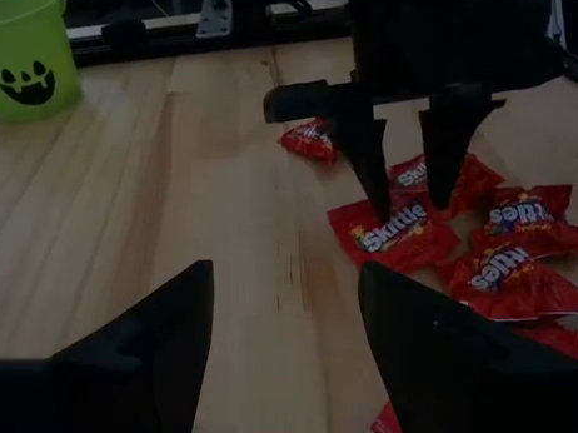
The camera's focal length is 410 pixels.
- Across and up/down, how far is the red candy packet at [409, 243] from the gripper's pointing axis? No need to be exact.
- Right 9 centimeters / down 6 centimeters
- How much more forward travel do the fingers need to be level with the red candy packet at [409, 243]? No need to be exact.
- 16 centimeters
